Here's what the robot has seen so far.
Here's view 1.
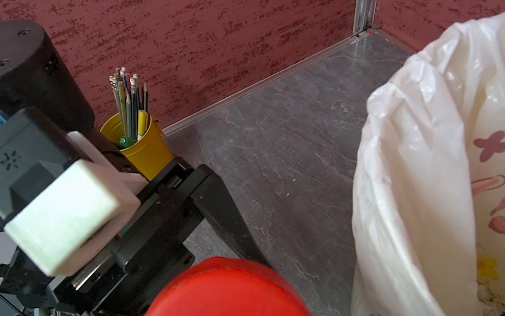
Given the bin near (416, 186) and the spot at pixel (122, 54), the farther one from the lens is the spot at pixel (122, 54).
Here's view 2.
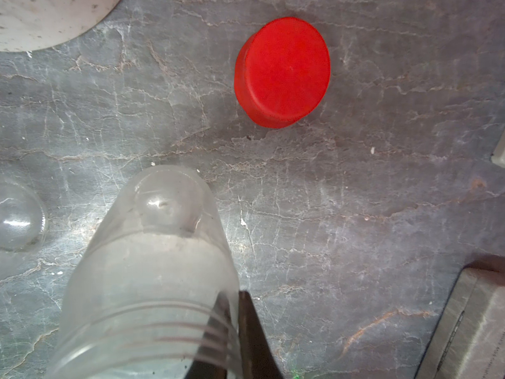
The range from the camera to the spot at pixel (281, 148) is one hundred ninety-five millimetres.
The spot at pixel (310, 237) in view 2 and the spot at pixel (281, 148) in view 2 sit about ninety millimetres from each other.
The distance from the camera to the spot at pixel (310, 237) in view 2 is two hundred twenty-three millimetres.
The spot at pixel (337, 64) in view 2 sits one hundred ninety millimetres from the camera.
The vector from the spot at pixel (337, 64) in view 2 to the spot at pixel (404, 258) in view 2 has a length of two hundred four millimetres.
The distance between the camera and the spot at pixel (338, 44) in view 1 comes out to seven hundred fifty-two millimetres.
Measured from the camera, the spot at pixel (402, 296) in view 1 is one hundred thirty-one millimetres away.
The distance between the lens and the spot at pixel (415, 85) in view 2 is two hundred ten millimetres.
